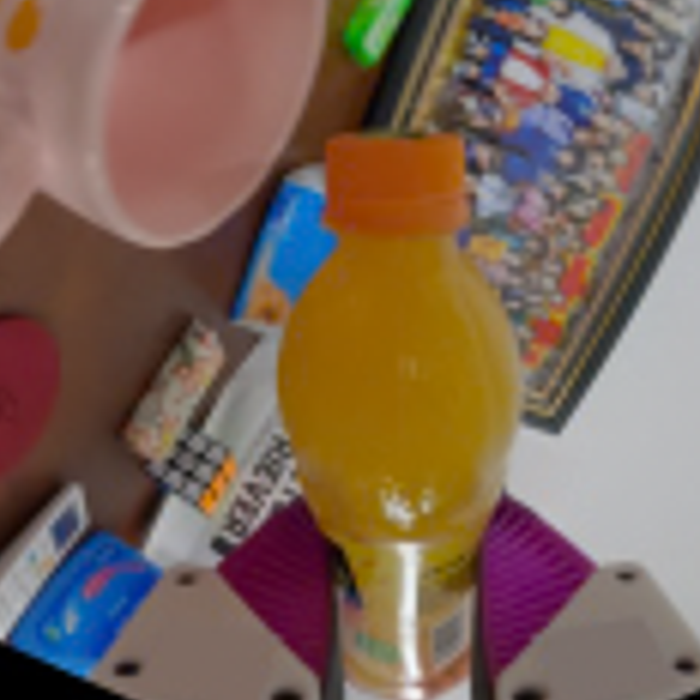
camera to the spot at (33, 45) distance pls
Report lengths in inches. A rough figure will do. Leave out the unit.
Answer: 3
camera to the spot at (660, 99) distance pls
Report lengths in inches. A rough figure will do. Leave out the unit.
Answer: 17
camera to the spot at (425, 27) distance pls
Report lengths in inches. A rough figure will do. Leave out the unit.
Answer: 17
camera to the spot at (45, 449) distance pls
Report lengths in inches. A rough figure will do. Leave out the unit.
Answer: 10
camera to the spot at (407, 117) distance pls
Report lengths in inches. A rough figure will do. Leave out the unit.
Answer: 20
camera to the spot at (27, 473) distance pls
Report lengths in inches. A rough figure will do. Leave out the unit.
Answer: 10
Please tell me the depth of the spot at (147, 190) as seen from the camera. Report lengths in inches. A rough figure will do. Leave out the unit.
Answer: 5
